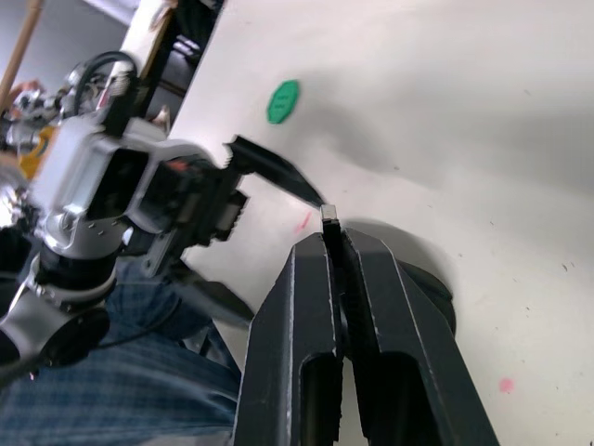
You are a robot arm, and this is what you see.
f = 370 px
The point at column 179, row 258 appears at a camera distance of twenty-two centimetres.
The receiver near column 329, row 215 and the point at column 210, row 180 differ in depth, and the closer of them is the receiver near column 329, row 215.
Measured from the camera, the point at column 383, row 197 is twenty-four centimetres away.
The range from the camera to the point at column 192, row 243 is twenty-two centimetres.
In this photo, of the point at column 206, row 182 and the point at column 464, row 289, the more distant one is the point at column 206, row 182.
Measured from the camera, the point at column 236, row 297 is twenty centimetres away.
